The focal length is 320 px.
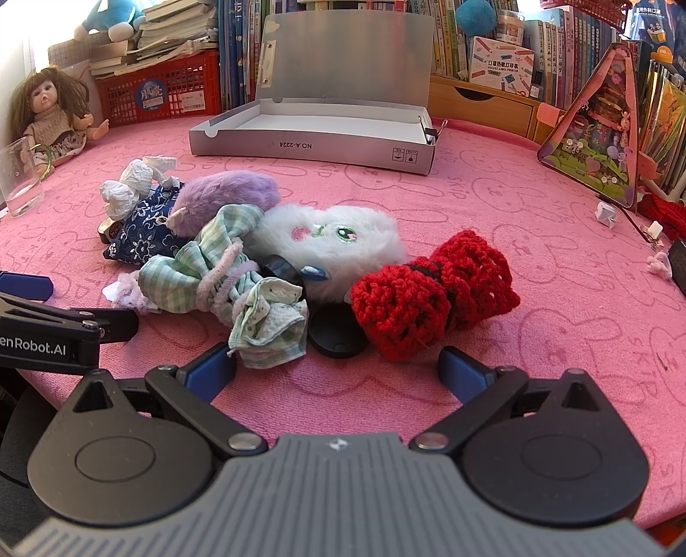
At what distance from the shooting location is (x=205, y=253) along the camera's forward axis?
146 millimetres

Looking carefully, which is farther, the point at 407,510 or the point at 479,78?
the point at 479,78

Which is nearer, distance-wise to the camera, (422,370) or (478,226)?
(422,370)

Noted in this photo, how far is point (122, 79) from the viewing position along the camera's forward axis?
522 mm

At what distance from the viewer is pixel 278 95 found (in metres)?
0.516

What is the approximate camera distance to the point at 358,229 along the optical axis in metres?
0.174

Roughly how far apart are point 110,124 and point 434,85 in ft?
2.548

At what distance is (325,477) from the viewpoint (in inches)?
1.84

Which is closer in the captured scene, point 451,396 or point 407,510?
point 407,510

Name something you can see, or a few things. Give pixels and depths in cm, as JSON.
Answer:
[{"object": "open grey box", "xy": [313, 132], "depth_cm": 31.9}, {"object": "black cap", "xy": [339, 332], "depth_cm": 15.8}, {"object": "red bow", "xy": [433, 291], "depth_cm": 13.7}, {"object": "green cloth", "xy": [227, 274], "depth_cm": 14.3}]

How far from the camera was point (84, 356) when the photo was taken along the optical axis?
88 mm

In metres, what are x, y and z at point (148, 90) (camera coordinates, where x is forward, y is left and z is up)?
(0.542, 0.435, 0.416)

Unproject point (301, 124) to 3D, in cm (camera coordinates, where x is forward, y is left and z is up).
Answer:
(45.7, 6.0, 23.0)

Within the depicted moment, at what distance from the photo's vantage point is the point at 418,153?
0.311 m

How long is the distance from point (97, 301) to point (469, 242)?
23.6cm

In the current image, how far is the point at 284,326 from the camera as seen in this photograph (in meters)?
0.128

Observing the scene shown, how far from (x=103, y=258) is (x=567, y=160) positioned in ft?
1.950

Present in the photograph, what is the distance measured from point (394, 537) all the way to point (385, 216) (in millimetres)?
176
